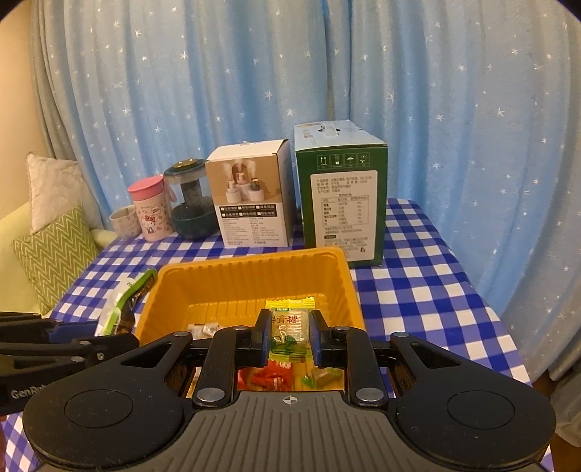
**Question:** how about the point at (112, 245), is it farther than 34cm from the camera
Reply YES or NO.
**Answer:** YES

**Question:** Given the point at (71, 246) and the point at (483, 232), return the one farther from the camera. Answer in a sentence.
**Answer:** The farther one is the point at (71, 246).

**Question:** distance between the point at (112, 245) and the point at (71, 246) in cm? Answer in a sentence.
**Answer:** The distance is about 59.2cm.

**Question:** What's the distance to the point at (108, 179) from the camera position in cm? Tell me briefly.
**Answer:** Looks like 103.0cm.

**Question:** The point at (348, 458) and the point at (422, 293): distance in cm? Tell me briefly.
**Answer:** About 38.6cm, straight-line.

